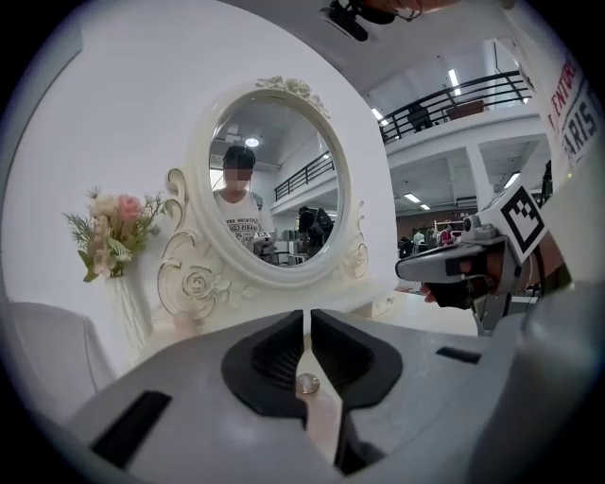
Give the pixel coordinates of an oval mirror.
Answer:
[278,184]

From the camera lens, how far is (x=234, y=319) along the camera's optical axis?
287 mm

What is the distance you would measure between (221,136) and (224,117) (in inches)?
2.21

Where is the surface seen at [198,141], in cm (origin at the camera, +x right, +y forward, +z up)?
(-23.2, 23.1, 21.8)

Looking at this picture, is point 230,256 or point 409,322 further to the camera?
point 409,322

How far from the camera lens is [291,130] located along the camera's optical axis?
0.421 meters

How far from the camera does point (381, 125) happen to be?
2750 millimetres

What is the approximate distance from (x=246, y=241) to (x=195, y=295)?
0.161m

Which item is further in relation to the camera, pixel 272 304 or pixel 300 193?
pixel 300 193

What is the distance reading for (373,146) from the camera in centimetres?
75.5

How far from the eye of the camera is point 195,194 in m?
0.238

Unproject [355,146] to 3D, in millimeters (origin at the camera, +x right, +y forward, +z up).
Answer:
(248, 590, 456)

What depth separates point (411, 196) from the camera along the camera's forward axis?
4.122 m

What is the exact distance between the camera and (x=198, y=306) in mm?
239

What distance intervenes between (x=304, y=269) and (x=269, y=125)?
46.5 cm

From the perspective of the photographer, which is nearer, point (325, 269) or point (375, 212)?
point (325, 269)

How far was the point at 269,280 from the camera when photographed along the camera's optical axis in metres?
0.329

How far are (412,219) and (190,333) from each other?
7.232 metres
